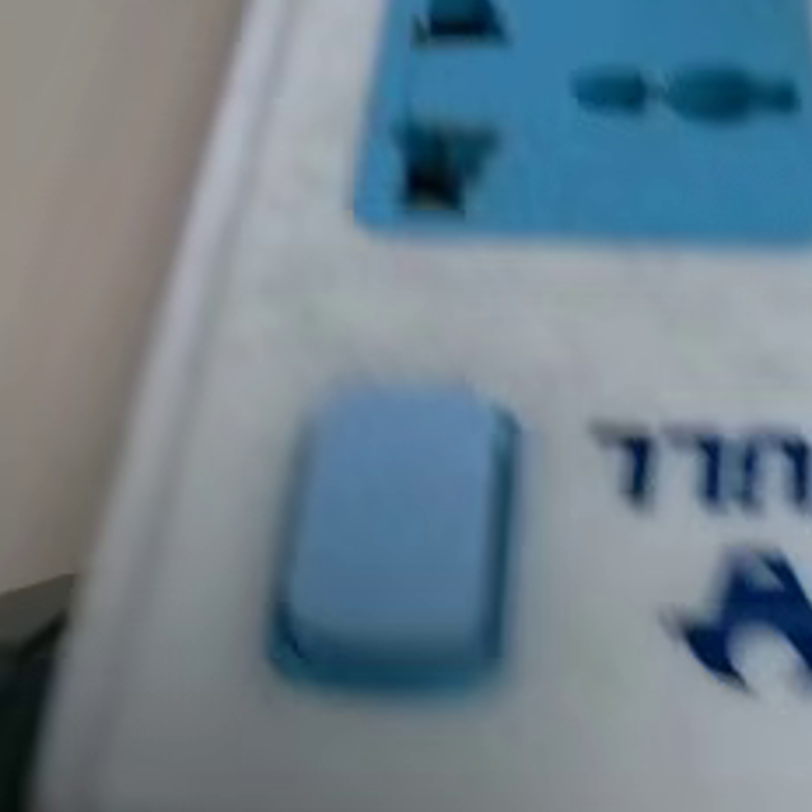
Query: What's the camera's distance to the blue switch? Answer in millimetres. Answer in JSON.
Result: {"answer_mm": 71}
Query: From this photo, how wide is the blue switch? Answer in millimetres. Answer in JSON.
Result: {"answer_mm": 11}
